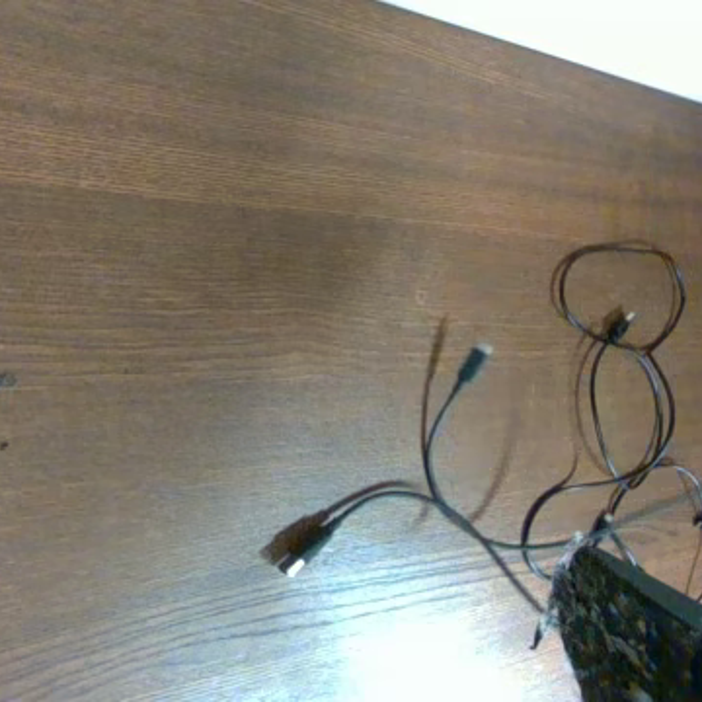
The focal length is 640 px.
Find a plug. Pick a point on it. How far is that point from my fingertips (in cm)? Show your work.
Where the fingertips would meet: pixel (266, 576), depth ~ 9.5 cm
Plug: pixel (316, 535), depth ~ 41.3 cm
Forward = object depth - fingertip depth = 41.3 - 9.5 = 31.8 cm
Right of the fingertips ~ 3.0 cm
Down from the fingertips ~ 8.6 cm
Straight-line distance = sqrt(forward**2 + right**2 + down**2) = sqrt(31.8**2 + 3.0**2 + 8.6**2) = 33.1 cm
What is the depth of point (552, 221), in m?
0.516
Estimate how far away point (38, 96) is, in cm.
32.5
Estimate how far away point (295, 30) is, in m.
0.398
